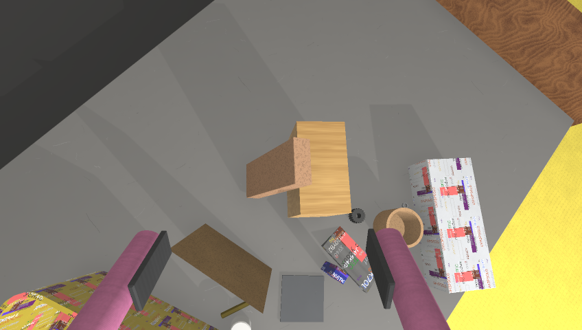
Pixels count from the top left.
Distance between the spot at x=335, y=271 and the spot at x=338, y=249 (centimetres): 7.0 centimetres
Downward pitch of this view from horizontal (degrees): 76 degrees
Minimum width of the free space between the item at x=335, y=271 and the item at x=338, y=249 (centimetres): 0.8 centimetres
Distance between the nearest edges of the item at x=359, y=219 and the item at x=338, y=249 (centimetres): 2.0 centimetres
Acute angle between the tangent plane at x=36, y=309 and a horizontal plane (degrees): 90 degrees
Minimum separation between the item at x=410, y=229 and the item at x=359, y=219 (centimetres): 2.3 centimetres
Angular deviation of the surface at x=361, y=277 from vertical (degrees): 73 degrees
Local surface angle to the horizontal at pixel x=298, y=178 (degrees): 19 degrees
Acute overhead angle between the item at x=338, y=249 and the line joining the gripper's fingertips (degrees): 47 degrees
